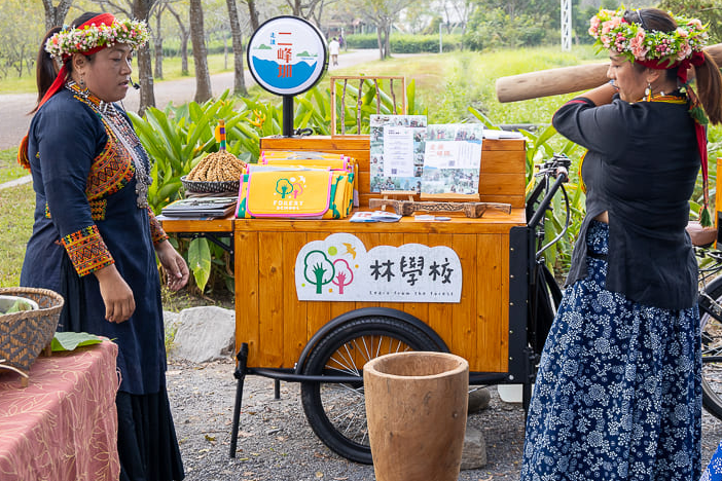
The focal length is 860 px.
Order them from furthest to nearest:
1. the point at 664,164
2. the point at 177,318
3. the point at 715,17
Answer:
the point at 715,17, the point at 177,318, the point at 664,164

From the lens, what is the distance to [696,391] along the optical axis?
2.86 meters

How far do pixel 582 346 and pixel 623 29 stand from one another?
1.02m

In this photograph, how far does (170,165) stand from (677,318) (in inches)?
185

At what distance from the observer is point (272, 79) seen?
13.5ft

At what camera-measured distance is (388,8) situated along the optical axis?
48.8 meters

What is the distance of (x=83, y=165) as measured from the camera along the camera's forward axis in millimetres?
2861

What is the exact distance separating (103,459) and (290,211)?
63.1 inches

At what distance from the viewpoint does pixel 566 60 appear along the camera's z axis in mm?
29178

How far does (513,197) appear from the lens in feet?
12.5

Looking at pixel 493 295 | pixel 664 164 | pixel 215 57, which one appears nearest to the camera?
pixel 664 164

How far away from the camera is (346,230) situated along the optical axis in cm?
360

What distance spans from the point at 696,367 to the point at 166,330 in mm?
3909

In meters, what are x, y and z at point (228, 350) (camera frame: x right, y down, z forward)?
(-0.84, 0.70, 5.60)

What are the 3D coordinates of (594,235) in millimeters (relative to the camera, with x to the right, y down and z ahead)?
(770, -15, 2800)

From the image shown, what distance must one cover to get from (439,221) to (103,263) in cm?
135

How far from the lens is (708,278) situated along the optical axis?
423 cm

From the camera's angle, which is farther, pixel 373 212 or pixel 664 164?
pixel 373 212

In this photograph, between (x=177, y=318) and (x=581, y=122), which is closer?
(x=581, y=122)

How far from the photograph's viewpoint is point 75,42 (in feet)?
9.46

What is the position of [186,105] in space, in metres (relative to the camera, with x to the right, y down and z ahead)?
(-1.53, -1.19, 7.58)

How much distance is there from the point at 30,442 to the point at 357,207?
226 cm

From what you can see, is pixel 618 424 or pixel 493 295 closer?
pixel 618 424
